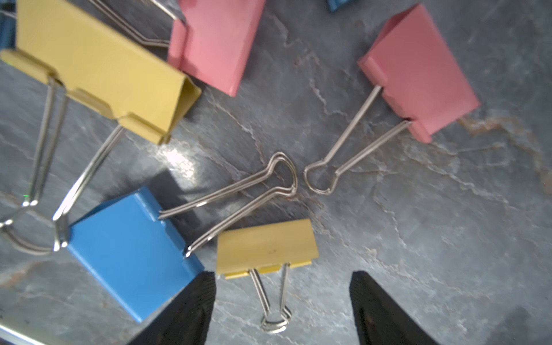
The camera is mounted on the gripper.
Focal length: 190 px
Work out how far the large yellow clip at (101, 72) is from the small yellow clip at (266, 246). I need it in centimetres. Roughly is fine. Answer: About 9 centimetres apart.
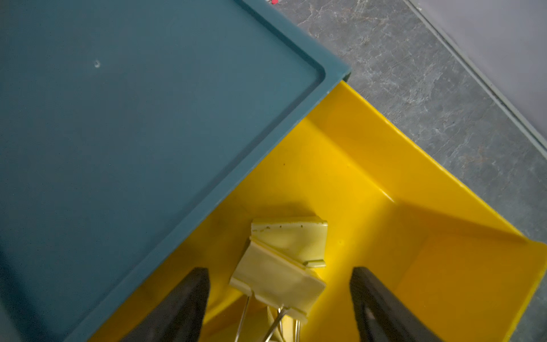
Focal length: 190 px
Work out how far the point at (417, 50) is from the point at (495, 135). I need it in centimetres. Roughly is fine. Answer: About 20 centimetres apart.
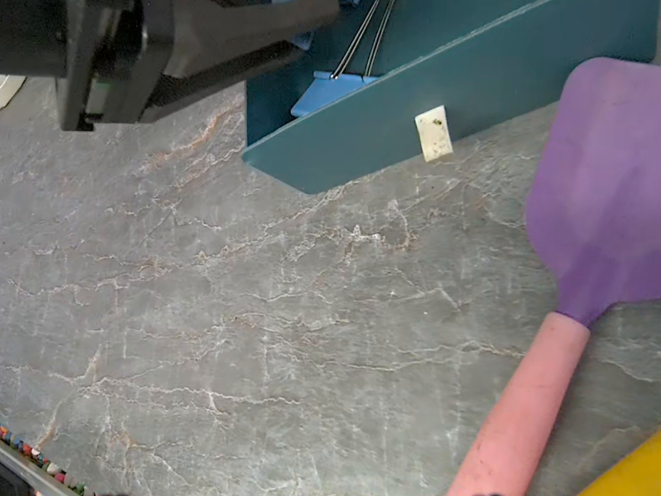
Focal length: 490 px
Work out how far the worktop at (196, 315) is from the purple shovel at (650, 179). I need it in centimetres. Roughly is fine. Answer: About 26 centimetres apart.
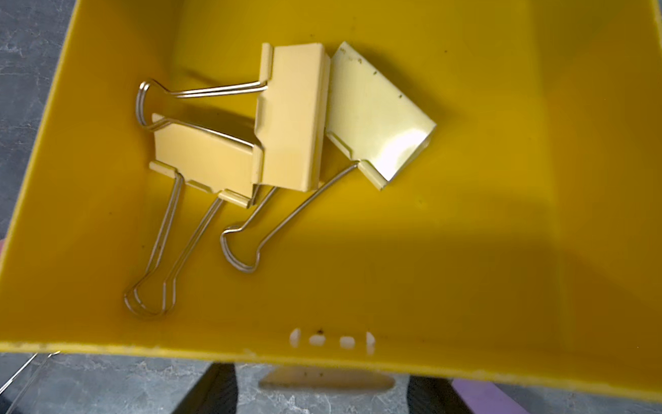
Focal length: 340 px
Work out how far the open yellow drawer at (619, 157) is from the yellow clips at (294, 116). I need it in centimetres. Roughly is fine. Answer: About 11 centimetres apart.
